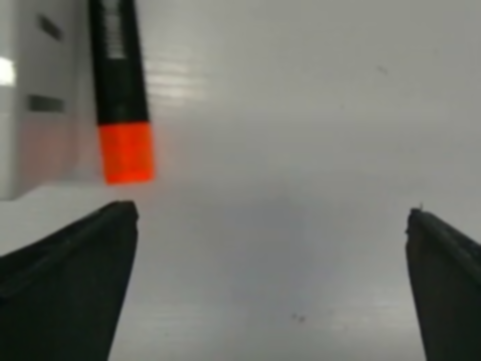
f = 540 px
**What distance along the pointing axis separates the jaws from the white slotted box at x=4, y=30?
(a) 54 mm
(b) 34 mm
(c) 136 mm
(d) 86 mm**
a

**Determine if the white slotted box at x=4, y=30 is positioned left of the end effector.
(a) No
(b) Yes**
b

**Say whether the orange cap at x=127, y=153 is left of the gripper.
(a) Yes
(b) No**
a

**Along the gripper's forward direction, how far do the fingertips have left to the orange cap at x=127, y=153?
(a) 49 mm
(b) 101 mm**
b

